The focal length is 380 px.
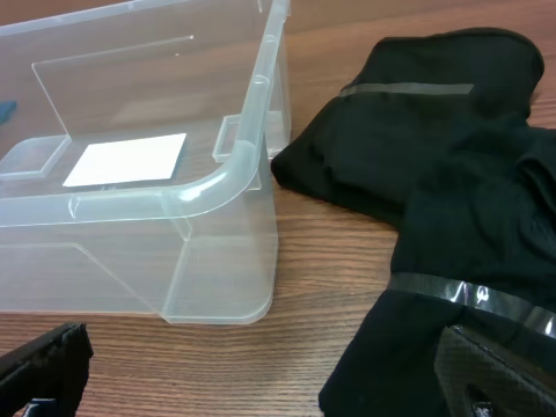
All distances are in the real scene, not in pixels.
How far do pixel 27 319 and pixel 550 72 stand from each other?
20.90 inches

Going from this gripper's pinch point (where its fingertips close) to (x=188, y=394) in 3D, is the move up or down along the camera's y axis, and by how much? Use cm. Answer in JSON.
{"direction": "down", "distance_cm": 7.7}

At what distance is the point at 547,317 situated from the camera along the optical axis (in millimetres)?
193

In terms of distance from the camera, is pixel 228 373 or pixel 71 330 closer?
pixel 71 330

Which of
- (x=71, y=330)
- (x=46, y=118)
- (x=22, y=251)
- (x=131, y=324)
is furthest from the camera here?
(x=46, y=118)

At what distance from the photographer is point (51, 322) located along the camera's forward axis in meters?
0.28

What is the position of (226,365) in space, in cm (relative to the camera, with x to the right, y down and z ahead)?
(-3.2, 9.7, 23.2)

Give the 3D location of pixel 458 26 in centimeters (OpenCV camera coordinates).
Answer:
(23.4, -23.7, 49.3)

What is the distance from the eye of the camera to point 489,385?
0.07 metres

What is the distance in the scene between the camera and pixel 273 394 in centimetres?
21.6

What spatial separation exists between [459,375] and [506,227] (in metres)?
0.15

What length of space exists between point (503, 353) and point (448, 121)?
0.25m

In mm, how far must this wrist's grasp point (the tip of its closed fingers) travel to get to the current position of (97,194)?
99

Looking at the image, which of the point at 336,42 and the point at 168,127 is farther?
the point at 336,42

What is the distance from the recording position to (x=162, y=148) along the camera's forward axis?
15.79 inches

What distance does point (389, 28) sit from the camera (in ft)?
1.72

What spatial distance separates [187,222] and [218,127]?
0.902ft

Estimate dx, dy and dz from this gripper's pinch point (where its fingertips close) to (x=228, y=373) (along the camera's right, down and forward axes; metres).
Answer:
(-0.026, 0.066, 0.133)

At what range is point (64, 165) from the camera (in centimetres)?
41.7

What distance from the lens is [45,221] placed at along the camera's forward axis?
0.15 m

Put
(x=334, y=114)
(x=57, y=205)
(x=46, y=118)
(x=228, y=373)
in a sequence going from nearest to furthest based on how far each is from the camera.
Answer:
1. (x=57, y=205)
2. (x=228, y=373)
3. (x=334, y=114)
4. (x=46, y=118)

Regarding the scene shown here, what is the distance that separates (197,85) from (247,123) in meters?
0.26

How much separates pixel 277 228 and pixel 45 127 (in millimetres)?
353

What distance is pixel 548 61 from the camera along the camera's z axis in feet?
1.32

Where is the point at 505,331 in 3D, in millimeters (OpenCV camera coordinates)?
(114, 62, 191)

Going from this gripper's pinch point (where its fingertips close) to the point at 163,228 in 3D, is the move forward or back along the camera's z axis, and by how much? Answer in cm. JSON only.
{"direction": "forward", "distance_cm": 7.3}

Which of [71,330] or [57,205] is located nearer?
[71,330]
